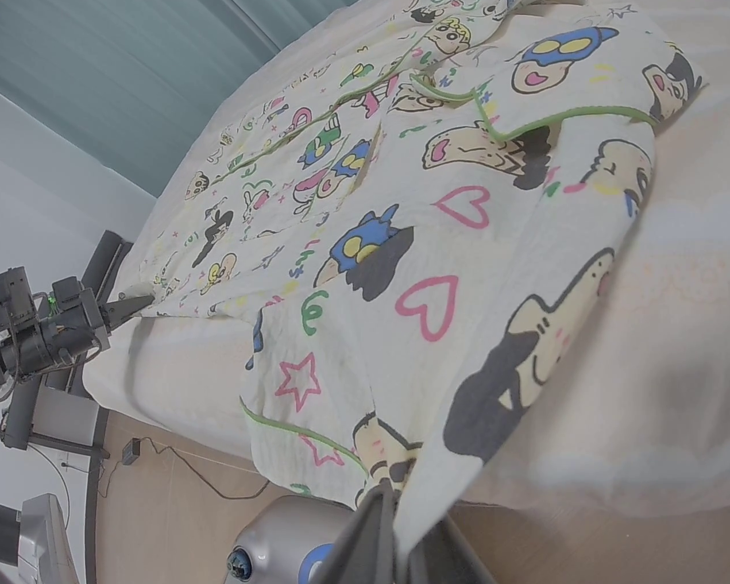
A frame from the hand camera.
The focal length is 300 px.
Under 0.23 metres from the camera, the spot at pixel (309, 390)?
yes
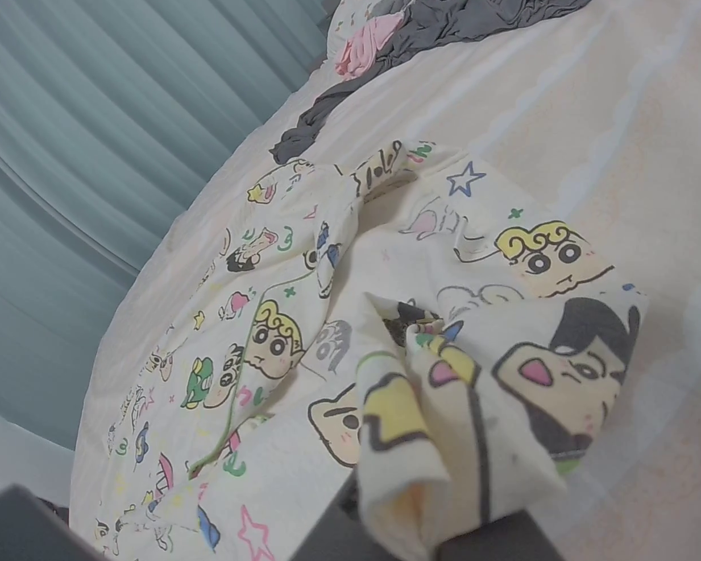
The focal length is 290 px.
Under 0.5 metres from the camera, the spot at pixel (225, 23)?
no
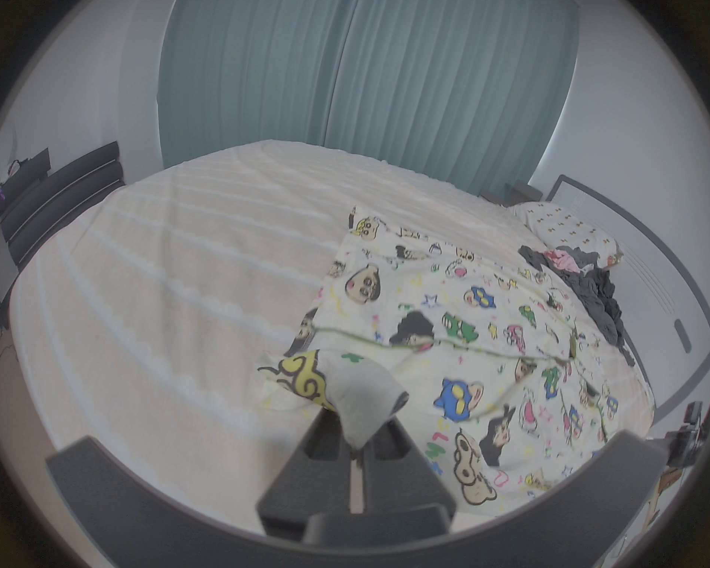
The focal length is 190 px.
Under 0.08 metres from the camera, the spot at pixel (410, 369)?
no
